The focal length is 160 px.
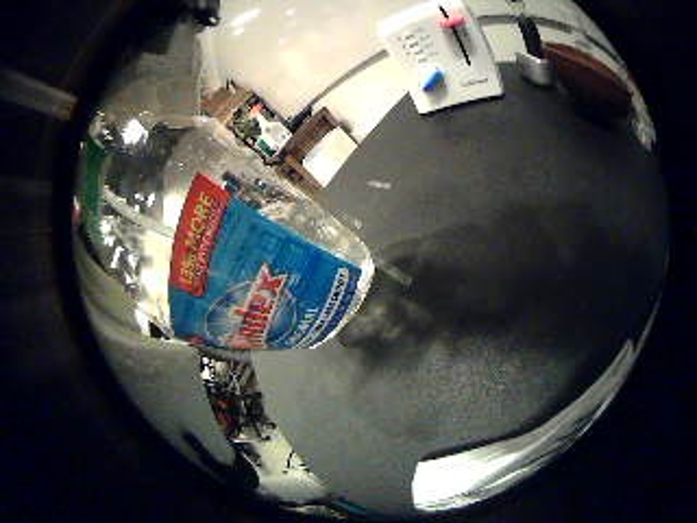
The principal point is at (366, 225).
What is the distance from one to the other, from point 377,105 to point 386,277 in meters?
0.862

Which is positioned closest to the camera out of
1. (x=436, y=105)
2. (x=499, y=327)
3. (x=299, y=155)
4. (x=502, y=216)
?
(x=499, y=327)

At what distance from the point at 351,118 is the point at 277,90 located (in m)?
0.761

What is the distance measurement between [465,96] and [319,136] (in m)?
0.923

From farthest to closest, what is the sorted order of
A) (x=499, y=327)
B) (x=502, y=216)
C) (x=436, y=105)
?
(x=436, y=105) > (x=502, y=216) > (x=499, y=327)

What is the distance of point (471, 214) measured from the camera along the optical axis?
0.438ft

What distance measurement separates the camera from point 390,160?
250mm

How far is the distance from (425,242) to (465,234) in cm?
3.6

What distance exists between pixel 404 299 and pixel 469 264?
0.061 meters

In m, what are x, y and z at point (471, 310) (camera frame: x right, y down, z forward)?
(0.072, 0.063, 0.096)

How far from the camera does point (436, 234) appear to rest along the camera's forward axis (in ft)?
0.475

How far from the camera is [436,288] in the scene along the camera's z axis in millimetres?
119

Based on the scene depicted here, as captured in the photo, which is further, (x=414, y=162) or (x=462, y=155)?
(x=414, y=162)

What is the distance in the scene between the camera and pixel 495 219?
0.118 meters

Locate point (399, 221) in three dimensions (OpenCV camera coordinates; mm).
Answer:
(32, -1, 177)

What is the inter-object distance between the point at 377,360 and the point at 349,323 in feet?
0.150

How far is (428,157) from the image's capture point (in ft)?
0.670

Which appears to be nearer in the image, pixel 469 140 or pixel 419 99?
pixel 469 140

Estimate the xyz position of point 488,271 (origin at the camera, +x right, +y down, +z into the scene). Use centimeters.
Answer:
(8.9, 3.7, 10.3)

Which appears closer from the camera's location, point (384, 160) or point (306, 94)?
point (384, 160)

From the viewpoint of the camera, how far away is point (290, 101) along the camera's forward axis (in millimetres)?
1032

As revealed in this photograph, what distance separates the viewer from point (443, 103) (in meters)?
0.230

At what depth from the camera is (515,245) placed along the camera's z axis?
0.324ft
